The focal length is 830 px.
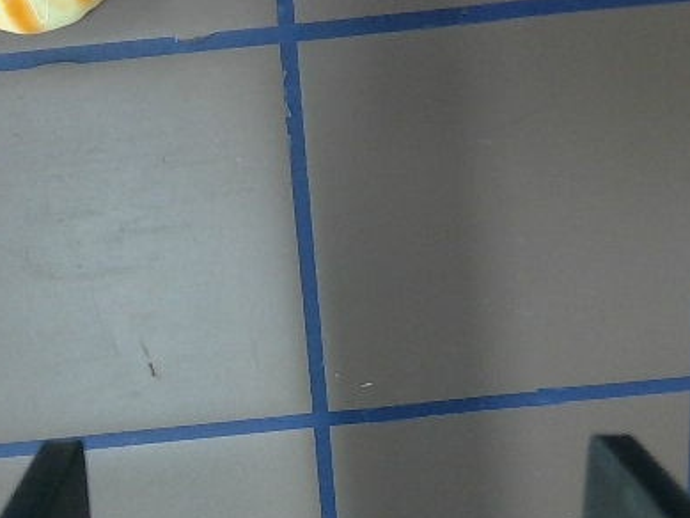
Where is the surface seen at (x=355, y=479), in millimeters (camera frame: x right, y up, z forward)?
(7, -143, 542)

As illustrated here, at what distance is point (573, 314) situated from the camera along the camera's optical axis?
526 millimetres

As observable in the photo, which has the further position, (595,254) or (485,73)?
(595,254)

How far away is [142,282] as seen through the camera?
497 millimetres

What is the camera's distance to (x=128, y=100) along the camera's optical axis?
0.469 m

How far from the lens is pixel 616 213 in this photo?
51.1cm

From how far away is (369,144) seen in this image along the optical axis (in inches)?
19.21

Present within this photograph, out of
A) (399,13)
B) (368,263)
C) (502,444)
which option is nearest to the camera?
(399,13)

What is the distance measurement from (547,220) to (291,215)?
15.3 cm

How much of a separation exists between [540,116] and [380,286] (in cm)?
13.7

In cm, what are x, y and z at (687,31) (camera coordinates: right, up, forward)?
(19.4, 13.0, 48.7)

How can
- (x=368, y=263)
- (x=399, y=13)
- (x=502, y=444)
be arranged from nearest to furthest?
(x=399, y=13) < (x=368, y=263) < (x=502, y=444)

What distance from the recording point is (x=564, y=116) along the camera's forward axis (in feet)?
1.618

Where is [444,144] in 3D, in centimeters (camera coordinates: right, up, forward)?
(5.8, 6.7, 49.2)

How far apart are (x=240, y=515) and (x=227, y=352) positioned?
0.375 feet

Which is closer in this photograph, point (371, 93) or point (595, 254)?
point (371, 93)

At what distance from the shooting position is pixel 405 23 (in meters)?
0.472

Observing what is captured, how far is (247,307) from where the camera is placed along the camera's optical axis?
1.663ft

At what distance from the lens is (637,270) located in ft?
1.712

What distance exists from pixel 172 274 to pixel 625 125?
0.922 feet

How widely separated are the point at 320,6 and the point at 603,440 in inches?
14.55

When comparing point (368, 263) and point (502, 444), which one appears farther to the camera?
point (502, 444)

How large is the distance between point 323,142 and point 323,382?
151 millimetres
